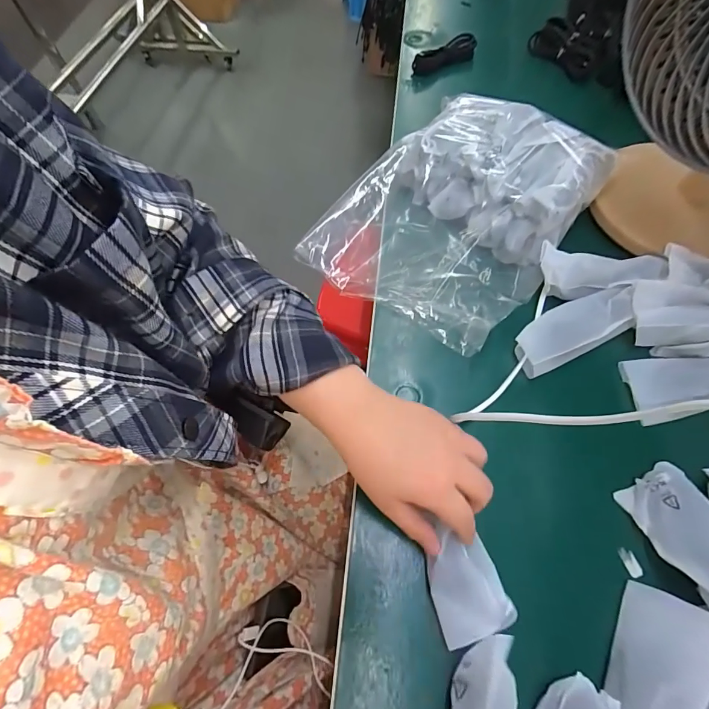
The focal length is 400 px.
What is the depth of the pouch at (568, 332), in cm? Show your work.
Edges: (516, 356), (632, 297)
Real size ≈ 12.3 cm
Apparent size = √((632 − 516)² + (356 − 297)²) = 130 px
Depth = focal length × real size / apparent size = 400 × 12.3 / 130 = 37.8 cm
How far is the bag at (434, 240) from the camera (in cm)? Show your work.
Edges: (530, 104), (397, 311)
Real size ≈ 26.7 cm
Apparent size = √((530 − 397)² + (311 − 104)²) = 246 px
Depth = focal length × real size / apparent size = 400 × 26.7 / 246 = 43.4 cm
